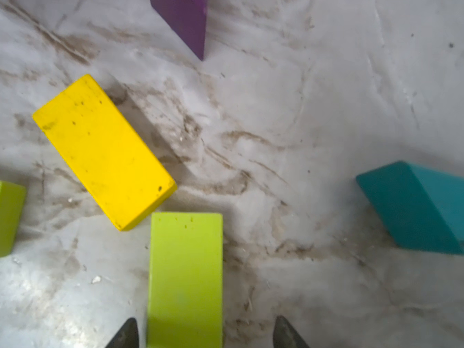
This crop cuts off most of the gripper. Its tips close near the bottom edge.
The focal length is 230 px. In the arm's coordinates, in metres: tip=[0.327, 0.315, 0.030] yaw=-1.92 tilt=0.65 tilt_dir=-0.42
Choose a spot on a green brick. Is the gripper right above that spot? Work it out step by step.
Green brick: at (185, 279)
Where the gripper would land: (208, 330)
Offset right in the picture ≈ -0.009 m
Offset up in the picture ≈ 0.020 m
Picture right, in the arm's axes = (cos(yaw), sin(yaw)) = (cos(-1.92), sin(-1.92)) = (-0.342, -0.940)
Picture up, in the arm's axes = (-sin(yaw), cos(yaw)) = (0.940, -0.342)
Move = offset right · picture right + offset up · picture up = -0.009 · (-0.342, -0.940) + 0.020 · (0.940, -0.342) = (0.022, 0.002) m
Target = tip + move = (0.327, 0.315) + (0.022, 0.002) = (0.349, 0.317) m
Length of the move = √(0.022² + 0.002²) = 0.022 m
Lined up (within 0.02 m)? 0.022 ≥ 0.02, so no
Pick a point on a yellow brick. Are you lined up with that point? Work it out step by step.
Yellow brick: at (102, 151)
Where the gripper would land: (208, 330)
Offset right in the picture ≈ -0.045 m
Offset up in the picture ≈ 0.068 m
Picture right, in the arm's axes = (cos(yaw), sin(yaw)) = (cos(-1.92), sin(-1.92)) = (-0.342, -0.940)
Picture up, in the arm's axes = (-sin(yaw), cos(yaw)) = (0.940, -0.342)
Move = offset right · picture right + offset up · picture up = -0.045 · (-0.342, -0.940) + 0.068 · (0.940, -0.342) = (0.079, 0.019) m
Target = tip + move = (0.327, 0.315) + (0.079, 0.019) = (0.406, 0.334) m
Length of the move = √(0.079² + 0.019²) = 0.081 m
Lined up (within 0.02 m)? 0.081 ≥ 0.02, so no
